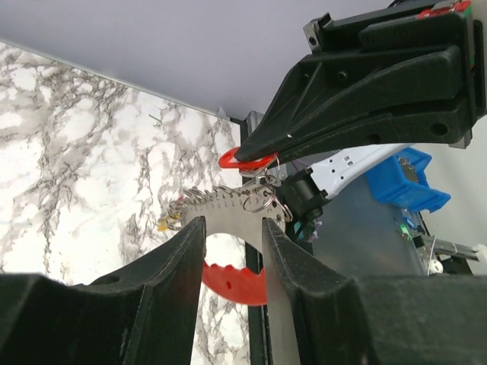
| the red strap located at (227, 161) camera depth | 198 mm |
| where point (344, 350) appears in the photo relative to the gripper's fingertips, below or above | below |
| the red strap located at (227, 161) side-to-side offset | 6 mm left |
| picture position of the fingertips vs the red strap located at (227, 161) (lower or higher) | lower |
